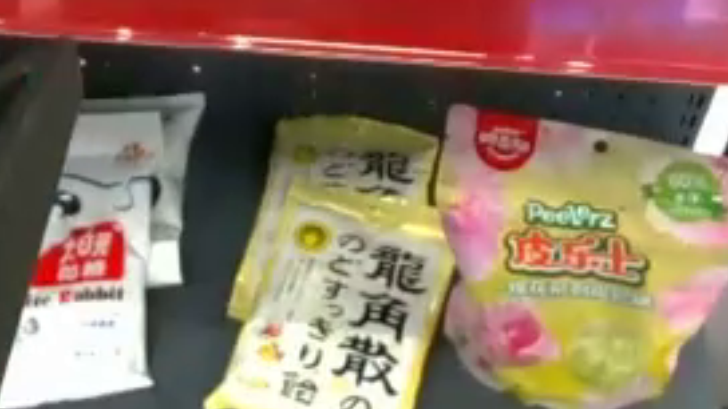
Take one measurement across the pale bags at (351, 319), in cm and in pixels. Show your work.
Real span ≈ 12.1 cm
Endpoints: (260, 292), (430, 343)
Span in the image = √((430 - 260)² + (343 - 292)²) = 177 px
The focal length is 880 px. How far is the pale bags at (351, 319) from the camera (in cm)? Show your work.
Distance = focal length · real span / span in the image = 880 · 12.1 / 177 = 60.2 cm
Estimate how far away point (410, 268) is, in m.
0.633
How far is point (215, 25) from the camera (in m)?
0.255
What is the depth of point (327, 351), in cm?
58.3
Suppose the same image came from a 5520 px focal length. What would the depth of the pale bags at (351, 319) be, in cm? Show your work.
Distance = focal length · real span / span in the image = 5520 · 12.1 / 177 = 377.4 cm
